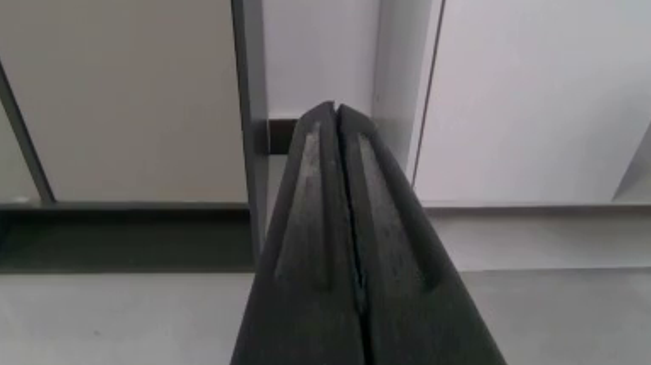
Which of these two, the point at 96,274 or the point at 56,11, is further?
the point at 96,274

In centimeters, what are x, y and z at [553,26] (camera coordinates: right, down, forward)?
(22.2, -15.4, 54.9)

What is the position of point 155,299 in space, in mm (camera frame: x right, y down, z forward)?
(-243, 166, 782)

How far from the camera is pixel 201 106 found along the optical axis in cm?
59.4

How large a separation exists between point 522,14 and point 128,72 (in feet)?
1.310

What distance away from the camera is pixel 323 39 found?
2.844 ft

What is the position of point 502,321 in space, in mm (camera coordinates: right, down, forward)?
(238, 189, 785)

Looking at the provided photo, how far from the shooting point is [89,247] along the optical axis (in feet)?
2.625

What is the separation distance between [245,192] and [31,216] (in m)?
0.377

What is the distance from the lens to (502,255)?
838 mm

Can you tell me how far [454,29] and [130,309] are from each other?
0.565 metres

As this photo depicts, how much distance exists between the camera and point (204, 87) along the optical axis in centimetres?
57.8

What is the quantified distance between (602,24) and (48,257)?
766 millimetres

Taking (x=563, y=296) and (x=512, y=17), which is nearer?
(x=512, y=17)

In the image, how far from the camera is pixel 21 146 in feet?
2.053

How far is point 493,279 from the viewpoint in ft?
2.729

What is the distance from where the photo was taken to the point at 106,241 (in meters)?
0.803

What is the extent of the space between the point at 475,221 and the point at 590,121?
26.0cm

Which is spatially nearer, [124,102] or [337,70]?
[124,102]

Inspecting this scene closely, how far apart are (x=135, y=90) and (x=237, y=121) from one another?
0.114 meters

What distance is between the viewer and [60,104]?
586 mm
